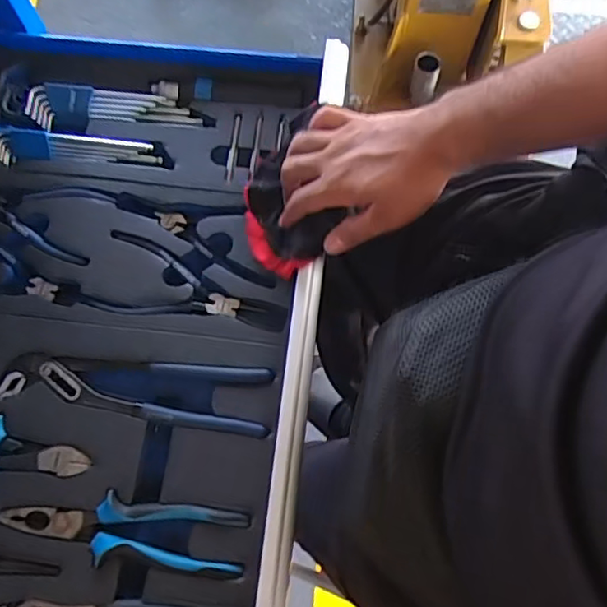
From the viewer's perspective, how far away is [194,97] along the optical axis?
0.611 m

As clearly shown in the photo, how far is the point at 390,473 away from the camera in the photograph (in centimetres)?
34.9

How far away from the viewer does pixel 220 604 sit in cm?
45.8

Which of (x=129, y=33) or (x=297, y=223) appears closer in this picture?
(x=297, y=223)

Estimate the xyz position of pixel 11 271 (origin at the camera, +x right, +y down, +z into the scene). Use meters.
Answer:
(-0.284, -0.032, 0.566)

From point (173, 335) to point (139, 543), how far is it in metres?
0.175

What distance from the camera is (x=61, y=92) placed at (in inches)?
23.98

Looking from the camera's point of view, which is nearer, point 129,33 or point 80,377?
point 80,377

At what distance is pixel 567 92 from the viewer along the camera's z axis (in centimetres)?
38.0

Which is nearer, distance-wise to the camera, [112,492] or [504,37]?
[112,492]

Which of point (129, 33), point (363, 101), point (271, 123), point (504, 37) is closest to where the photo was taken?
point (271, 123)

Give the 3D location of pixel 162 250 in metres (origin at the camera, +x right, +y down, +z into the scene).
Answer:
(-0.134, -0.050, 0.553)

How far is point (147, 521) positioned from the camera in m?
0.481

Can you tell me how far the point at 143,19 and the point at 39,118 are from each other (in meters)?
1.312

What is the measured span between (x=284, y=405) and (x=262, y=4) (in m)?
1.525

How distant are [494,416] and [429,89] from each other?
1.199 m

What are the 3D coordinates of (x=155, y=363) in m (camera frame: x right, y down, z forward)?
(-0.131, 0.053, 0.518)

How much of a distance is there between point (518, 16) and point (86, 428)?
50.03 inches

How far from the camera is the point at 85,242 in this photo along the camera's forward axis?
55.8 centimetres

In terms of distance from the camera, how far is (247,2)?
5.545 feet

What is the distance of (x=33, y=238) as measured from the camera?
1.847 feet

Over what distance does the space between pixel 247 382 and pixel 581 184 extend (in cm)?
31.1

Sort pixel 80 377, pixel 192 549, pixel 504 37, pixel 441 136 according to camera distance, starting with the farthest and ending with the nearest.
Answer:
1. pixel 504 37
2. pixel 80 377
3. pixel 192 549
4. pixel 441 136
